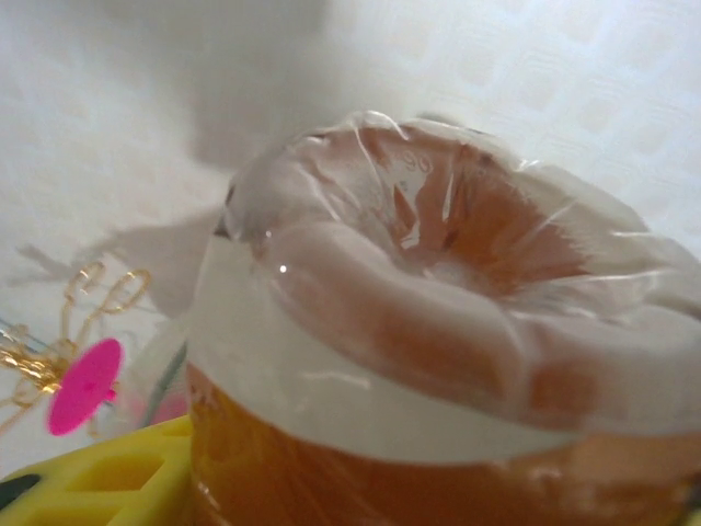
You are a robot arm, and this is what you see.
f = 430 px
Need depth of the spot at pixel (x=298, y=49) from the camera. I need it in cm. 28
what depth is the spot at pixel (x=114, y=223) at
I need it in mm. 437
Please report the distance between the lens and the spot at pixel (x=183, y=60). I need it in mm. 298
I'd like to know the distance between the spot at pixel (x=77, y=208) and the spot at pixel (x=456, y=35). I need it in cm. 38
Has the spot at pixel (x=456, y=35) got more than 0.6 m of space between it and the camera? No
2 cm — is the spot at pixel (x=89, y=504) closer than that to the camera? No
